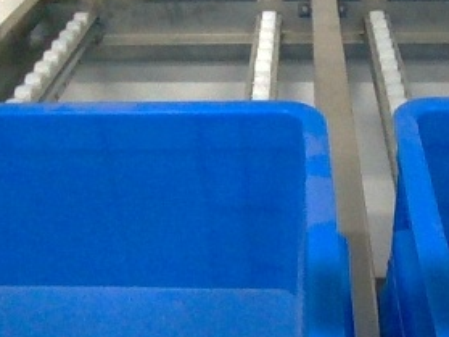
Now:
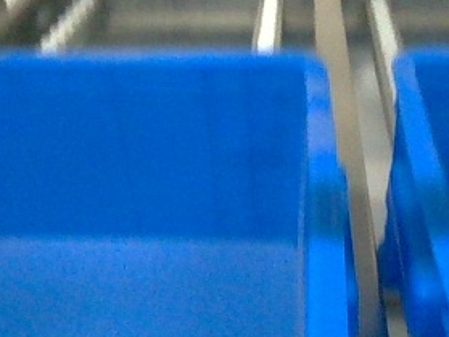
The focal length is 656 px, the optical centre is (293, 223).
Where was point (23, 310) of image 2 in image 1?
out of view
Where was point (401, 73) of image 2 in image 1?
[402, 122]
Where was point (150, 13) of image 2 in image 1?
[144, 28]
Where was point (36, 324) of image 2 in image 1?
out of view
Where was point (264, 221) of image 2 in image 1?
[262, 271]
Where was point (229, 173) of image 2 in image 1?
[224, 224]
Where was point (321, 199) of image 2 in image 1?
[320, 283]
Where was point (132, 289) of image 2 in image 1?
out of view
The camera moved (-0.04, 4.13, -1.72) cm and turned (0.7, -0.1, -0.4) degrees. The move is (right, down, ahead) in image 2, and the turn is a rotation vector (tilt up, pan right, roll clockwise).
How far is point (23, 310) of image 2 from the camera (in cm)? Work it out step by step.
In image 1: out of view, so can't triangulate
Depth by eye ≈ 46.0 cm
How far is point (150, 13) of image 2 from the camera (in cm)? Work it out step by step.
In image 1: (144, 28)
Lens distortion: small
Without the rotation = (144, 28) rotated by (-0.7, 0.1, 0.4) degrees = (147, 36)
Shift in y = 36 − 13 = 23 px
Pixels from centre = 36 − 223 = -187 px
Depth = (focal length × move down − pixels from centre × move ahead) / shift = (656 × 4.13 − (-187) × (-1.72)) / 23 = (2709.28 − 321.64) / 23 = 2387.64 / 23 = 103.8 cm
